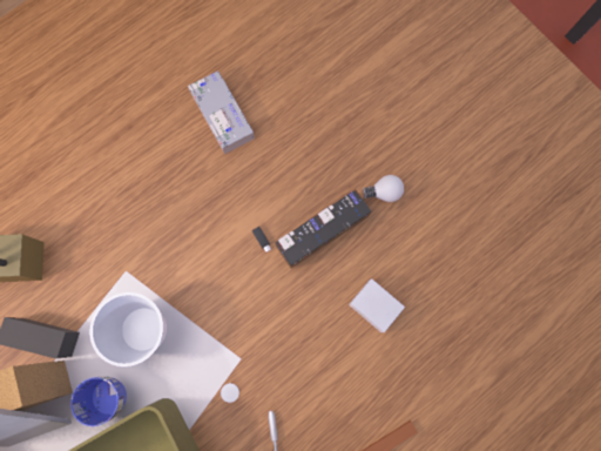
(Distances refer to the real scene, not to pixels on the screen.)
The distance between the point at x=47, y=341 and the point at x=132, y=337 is 10.4 cm.
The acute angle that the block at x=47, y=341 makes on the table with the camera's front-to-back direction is 79 degrees.
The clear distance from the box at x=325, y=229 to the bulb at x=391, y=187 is 0.7 cm.
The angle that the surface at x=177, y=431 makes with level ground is 90 degrees.
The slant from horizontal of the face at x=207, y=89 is 0 degrees.
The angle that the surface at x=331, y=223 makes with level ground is 0 degrees.
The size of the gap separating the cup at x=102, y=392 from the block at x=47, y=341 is 4.7 cm.
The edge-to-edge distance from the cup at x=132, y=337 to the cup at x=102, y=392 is 2.6 cm.
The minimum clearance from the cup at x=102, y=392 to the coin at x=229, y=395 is 12.3 cm.
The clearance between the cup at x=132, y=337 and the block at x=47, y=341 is 4.7 cm.
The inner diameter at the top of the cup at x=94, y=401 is 5.6 cm.
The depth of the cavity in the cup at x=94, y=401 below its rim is 5.2 cm.
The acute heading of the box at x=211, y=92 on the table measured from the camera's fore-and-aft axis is 32 degrees.
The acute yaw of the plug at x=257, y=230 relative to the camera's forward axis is 34 degrees.
